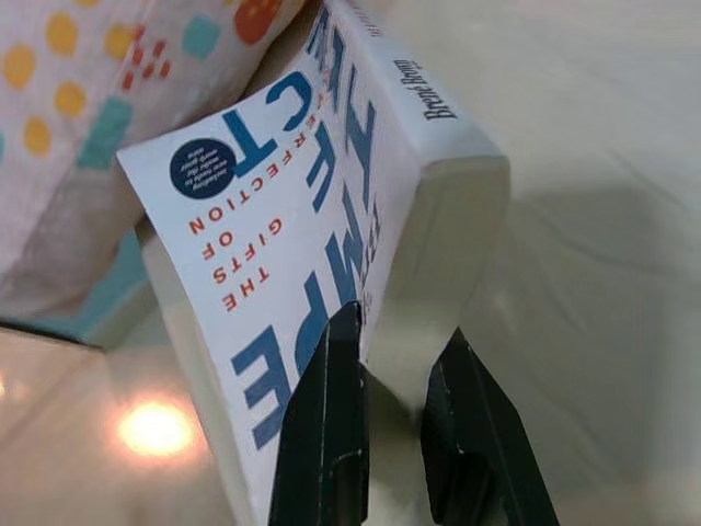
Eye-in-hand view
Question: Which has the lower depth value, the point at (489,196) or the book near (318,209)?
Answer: the point at (489,196)

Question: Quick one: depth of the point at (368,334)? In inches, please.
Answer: around 2.8 in

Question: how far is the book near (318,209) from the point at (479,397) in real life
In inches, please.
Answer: around 3.6 in

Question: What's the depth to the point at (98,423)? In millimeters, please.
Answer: around 842 mm

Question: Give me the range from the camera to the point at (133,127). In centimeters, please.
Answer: around 22.5 cm

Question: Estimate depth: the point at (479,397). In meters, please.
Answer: around 0.070 m

